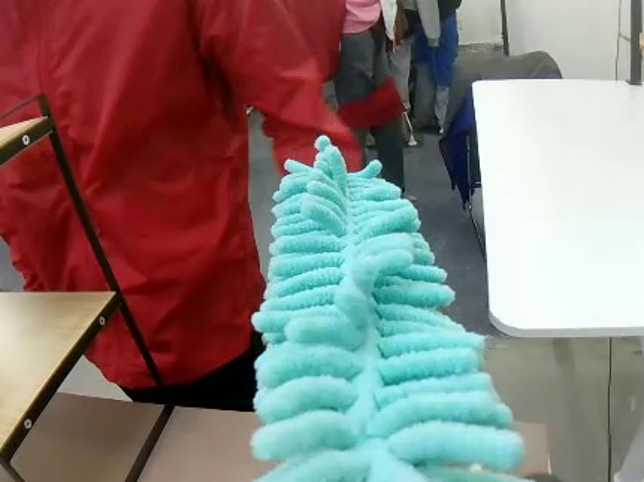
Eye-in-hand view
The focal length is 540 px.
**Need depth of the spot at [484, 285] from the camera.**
207.5 cm.

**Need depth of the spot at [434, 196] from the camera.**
279.3 cm.

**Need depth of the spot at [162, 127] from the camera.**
62.7 cm.

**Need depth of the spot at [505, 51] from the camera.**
337.9 cm.

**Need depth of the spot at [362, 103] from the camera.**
240.9 cm.

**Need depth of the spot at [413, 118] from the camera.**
370.4 cm.

